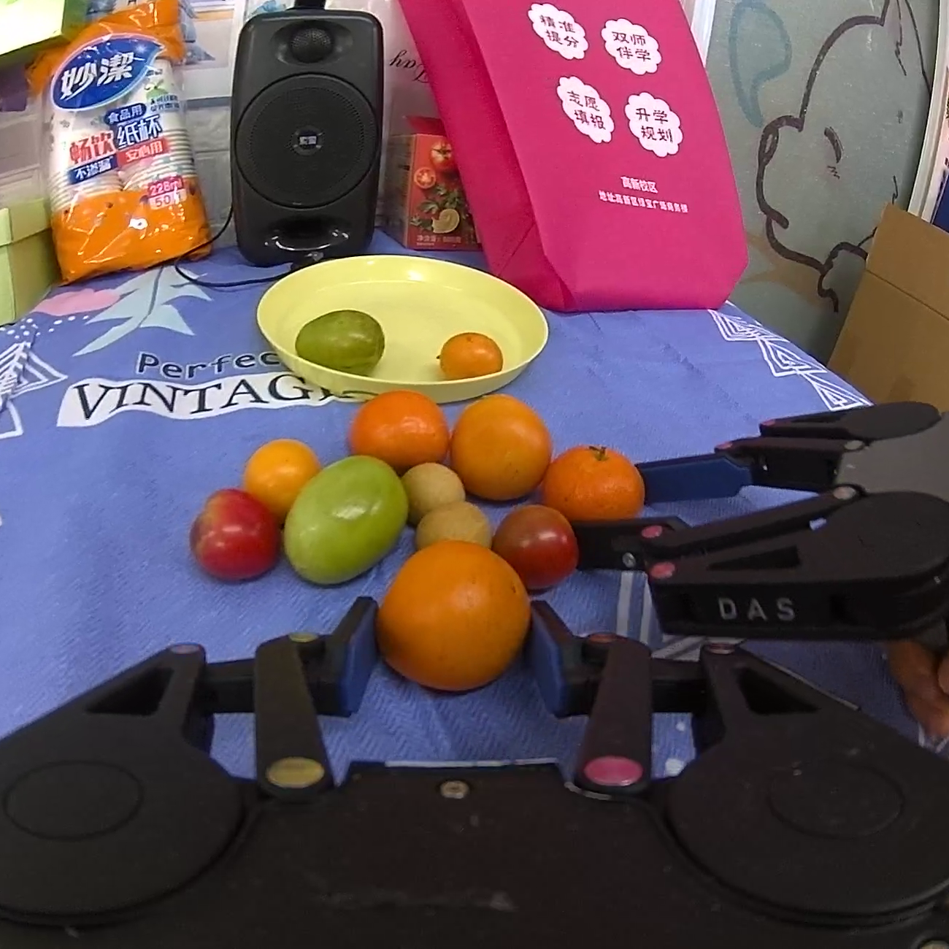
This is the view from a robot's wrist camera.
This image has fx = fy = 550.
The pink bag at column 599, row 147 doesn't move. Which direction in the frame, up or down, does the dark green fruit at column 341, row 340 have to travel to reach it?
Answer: Up.
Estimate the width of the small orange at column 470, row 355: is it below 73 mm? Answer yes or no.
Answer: Yes.
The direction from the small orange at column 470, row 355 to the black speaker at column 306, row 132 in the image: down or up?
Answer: Up.
